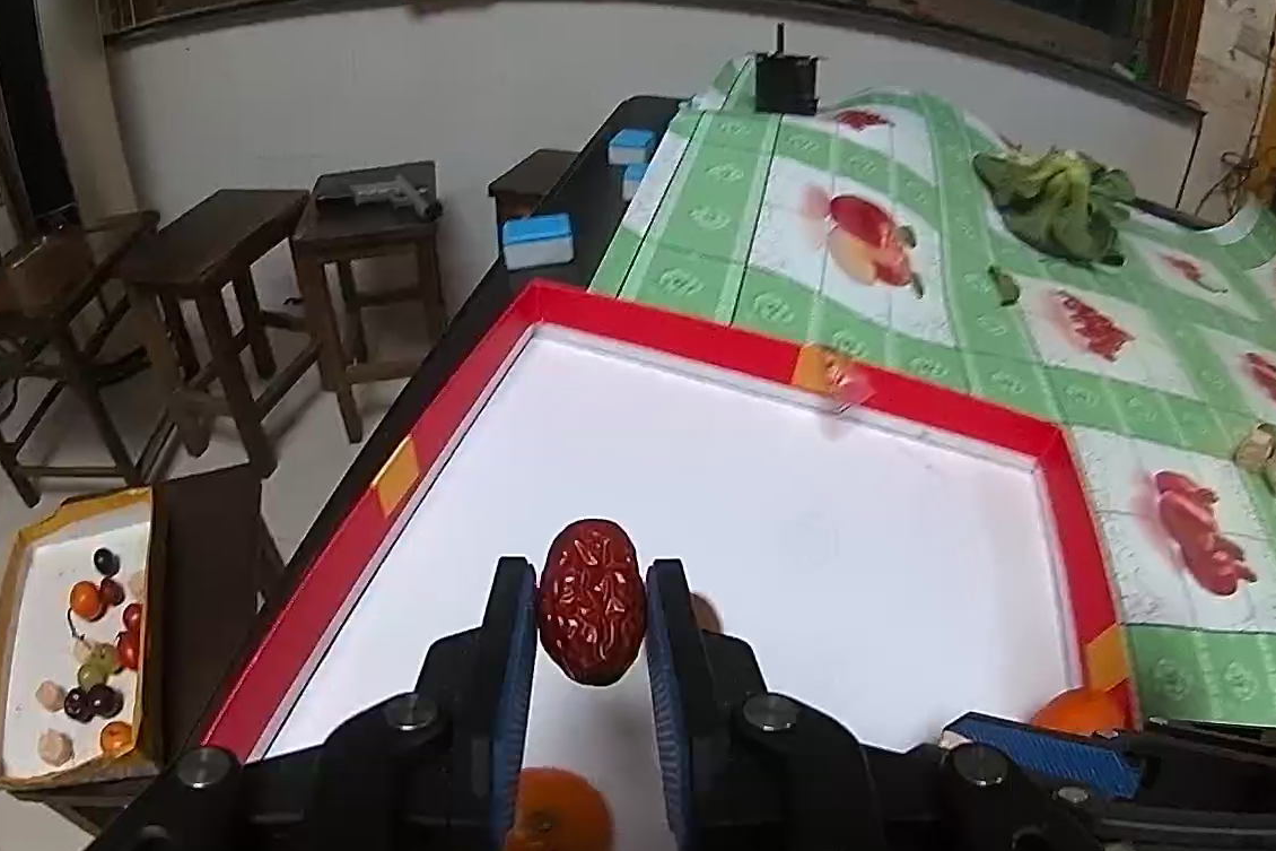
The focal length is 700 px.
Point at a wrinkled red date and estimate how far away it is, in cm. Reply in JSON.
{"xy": [591, 600], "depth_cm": 10.6}
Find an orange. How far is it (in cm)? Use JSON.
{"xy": [553, 831], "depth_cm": 13.5}
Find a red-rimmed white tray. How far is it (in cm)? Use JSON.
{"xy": [777, 346], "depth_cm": 29.0}
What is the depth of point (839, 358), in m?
0.281
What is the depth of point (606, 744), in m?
0.177
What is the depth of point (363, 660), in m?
0.192
